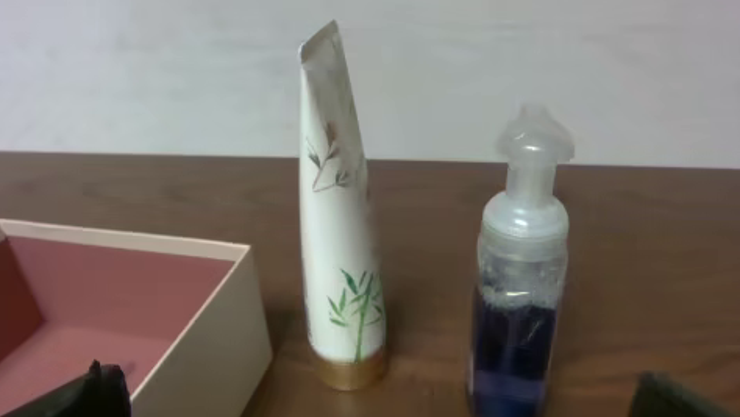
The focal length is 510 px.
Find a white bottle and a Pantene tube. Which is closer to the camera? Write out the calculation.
White bottle: pixel (526, 220), depth: about 23.2 cm
Pantene tube: pixel (342, 286), depth: about 27.3 cm
Depths: 23.2 < 27.3
Answer: white bottle
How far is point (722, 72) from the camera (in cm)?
51.1
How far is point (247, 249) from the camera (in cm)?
29.2
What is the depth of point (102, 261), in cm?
32.7
